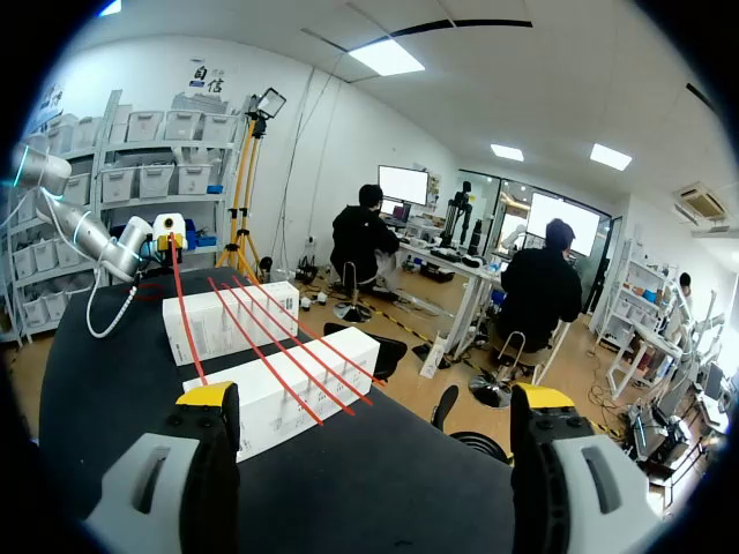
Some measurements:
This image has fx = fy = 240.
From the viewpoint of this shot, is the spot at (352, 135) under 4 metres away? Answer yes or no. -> Yes.
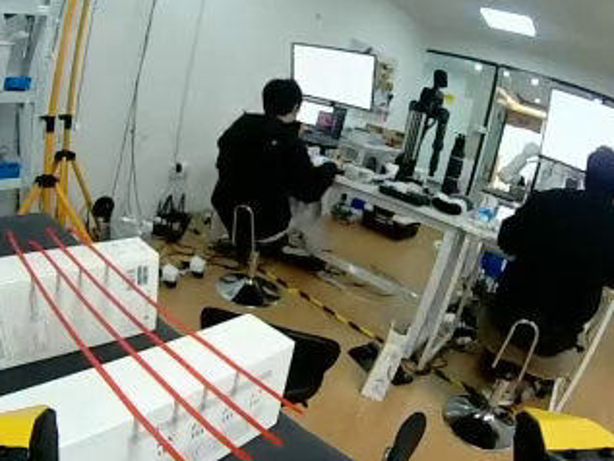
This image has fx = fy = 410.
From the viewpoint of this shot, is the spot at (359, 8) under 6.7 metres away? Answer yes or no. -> Yes.
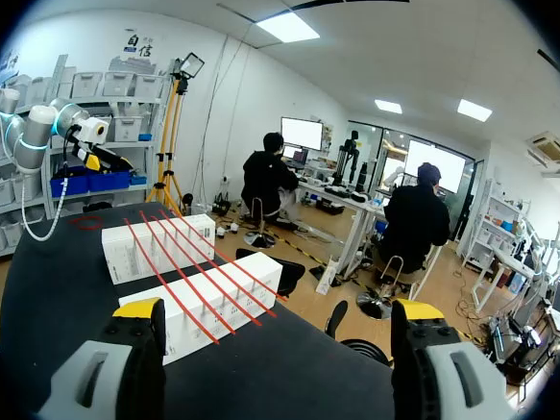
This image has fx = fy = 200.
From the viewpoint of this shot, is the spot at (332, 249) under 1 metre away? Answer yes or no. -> No.
